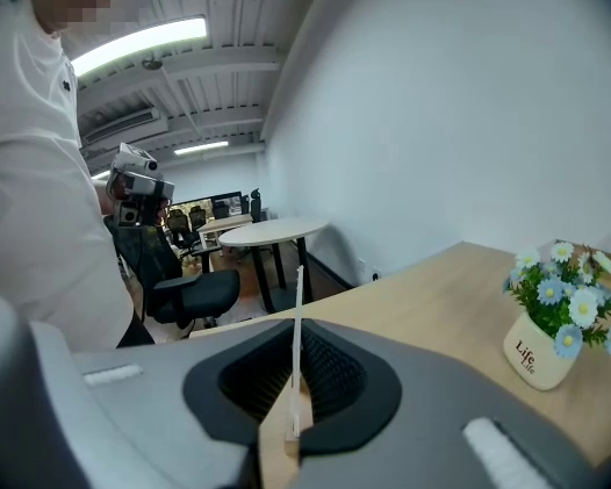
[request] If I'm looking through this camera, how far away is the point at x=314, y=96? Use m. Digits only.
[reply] 1.44
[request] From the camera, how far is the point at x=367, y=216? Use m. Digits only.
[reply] 1.25
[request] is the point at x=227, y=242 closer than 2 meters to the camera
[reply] yes
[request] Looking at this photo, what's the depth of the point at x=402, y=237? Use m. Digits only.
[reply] 0.99
